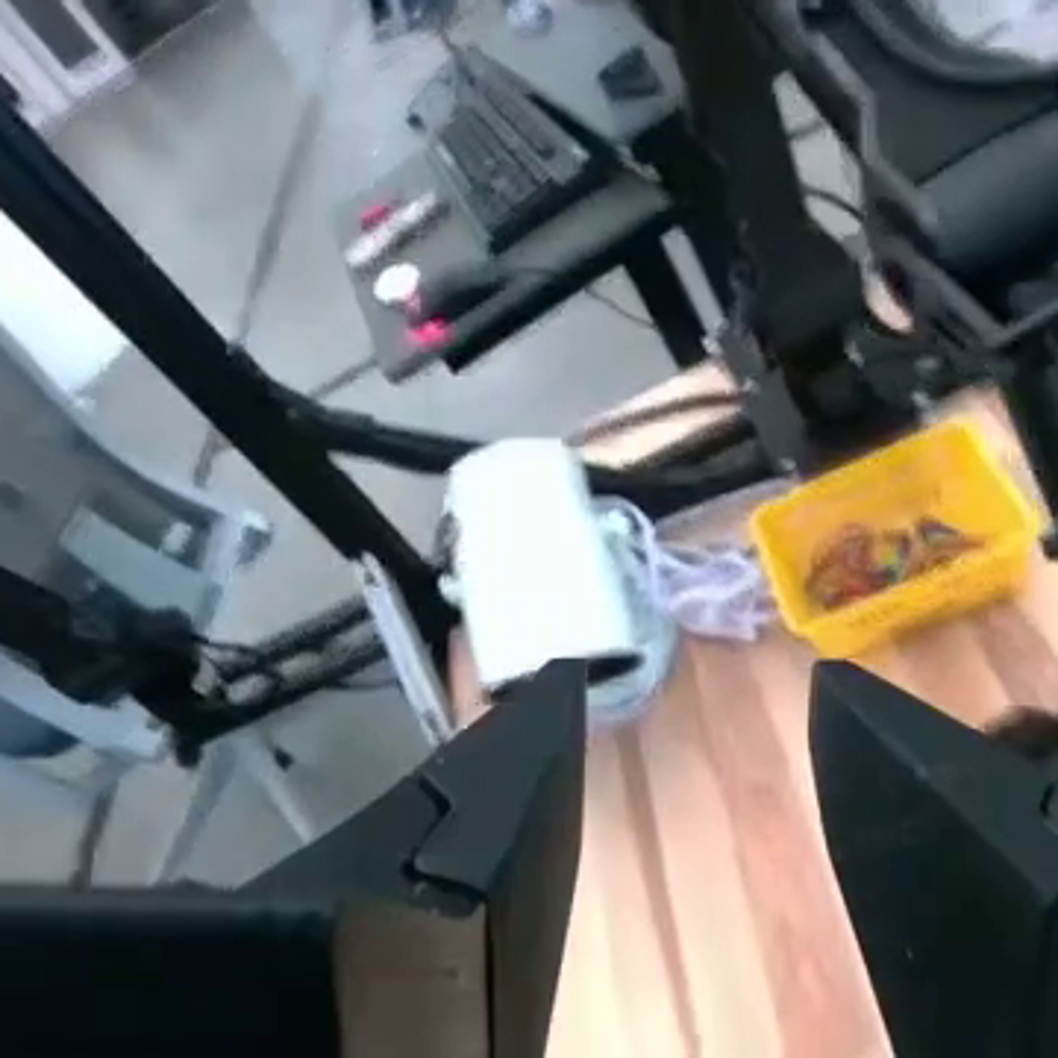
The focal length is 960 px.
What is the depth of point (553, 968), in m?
0.09
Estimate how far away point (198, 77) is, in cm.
546.3
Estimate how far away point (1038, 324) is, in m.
0.27
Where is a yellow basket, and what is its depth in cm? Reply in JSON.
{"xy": [933, 480], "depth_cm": 63.5}
